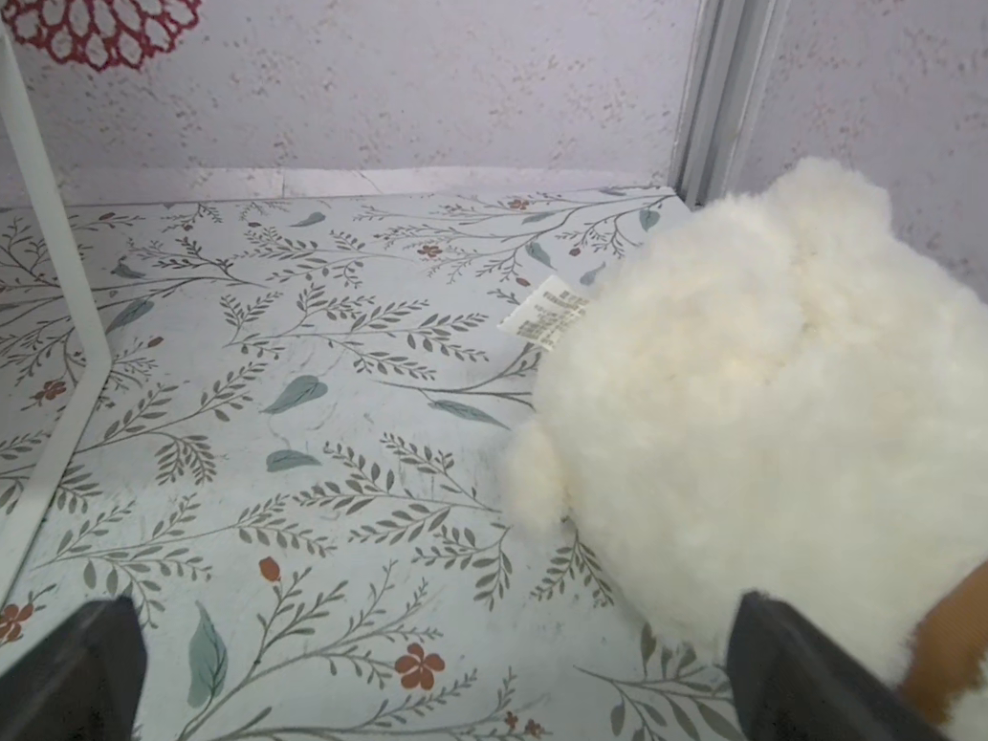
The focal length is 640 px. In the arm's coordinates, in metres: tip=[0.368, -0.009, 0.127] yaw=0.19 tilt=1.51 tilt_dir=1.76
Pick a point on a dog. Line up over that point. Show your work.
Dog: pixel (766, 409)
Going straight down, the gripper lands: below the picture
Error right in the picture: about 0.094 m
Error up in the picture: about 0.084 m
Picture right, in the arm's axes = (cos(yaw), sin(yaw)) = (cos(0.19), sin(0.19)) = (0.982, 0.189)
Picture up, in the arm's axes = (-sin(yaw), cos(yaw)) = (-0.189, 0.982)
Move = error right * picture right + error up * picture up = 0.094 * (0.982, 0.189) + 0.084 * (-0.189, 0.982) = (0.076, 0.100) m
New position = tip + move = (0.368, -0.009) + (0.076, 0.100) = (0.444, 0.091) m
Distance to move = sqrt(0.076^2 + 0.100^2) = 0.126 m
Lined up before the move (within 0.02 m)? 0.126 >= 0.02, so no
